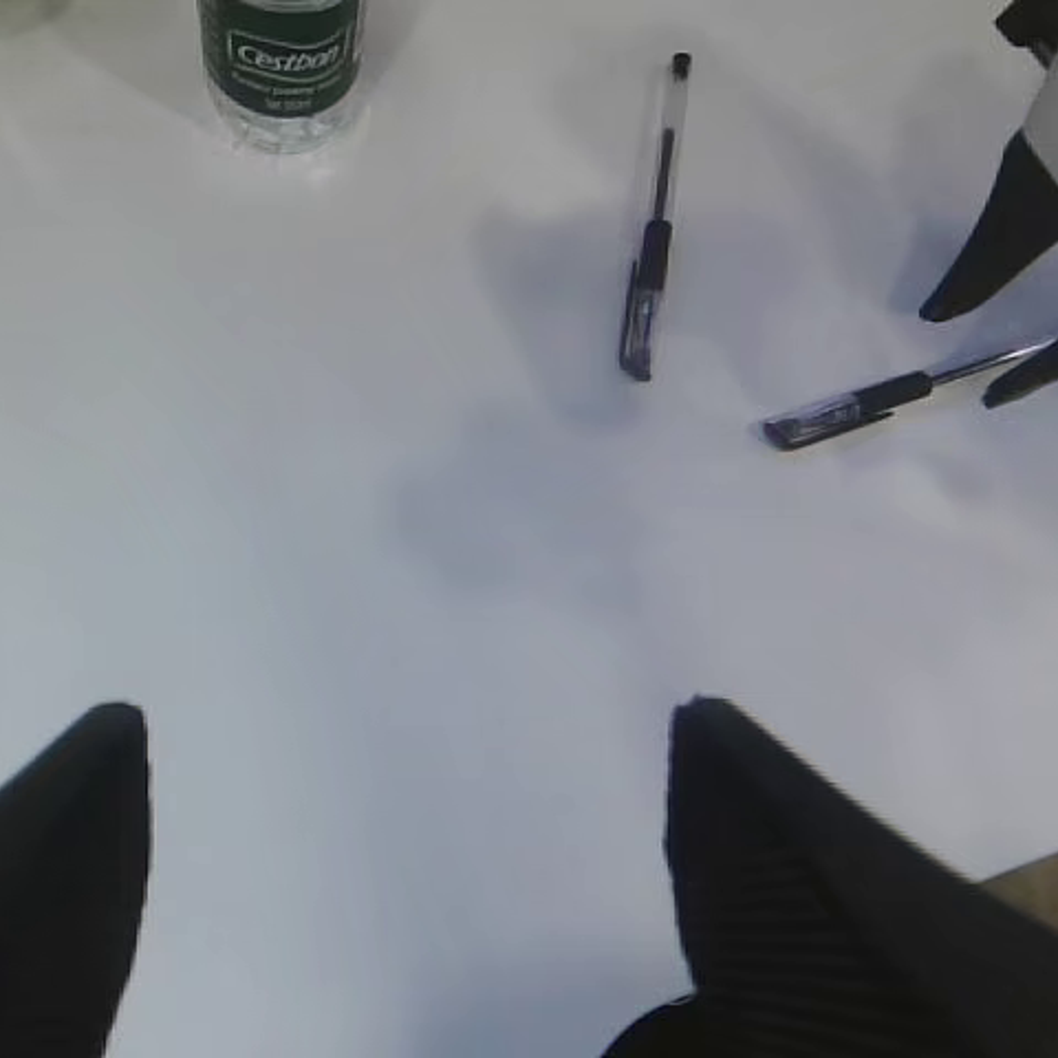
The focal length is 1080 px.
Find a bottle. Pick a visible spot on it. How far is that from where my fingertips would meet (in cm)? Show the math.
Where the fingertips would meet: at (408, 777), depth ≈ 12.0 cm
Bottle: at (283, 56), depth ≈ 37.2 cm
Forward = object depth - fingertip depth = 37.2 - 12.0 = 25.2 cm
Right of the fingertips ≈ -3.8 cm
Down from the fingertips ≈ -18.1 cm
Total distance = sqrt(forward^2 + right^2 + down^2) = sqrt(25.2^2 + (-3.8)^2 + (-18.1)^2) = 31.3 cm
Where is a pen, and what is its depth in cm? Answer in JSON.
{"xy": [649, 265], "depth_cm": 41.7}
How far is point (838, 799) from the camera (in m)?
0.094
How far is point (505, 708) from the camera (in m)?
0.365
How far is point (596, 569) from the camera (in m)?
0.384
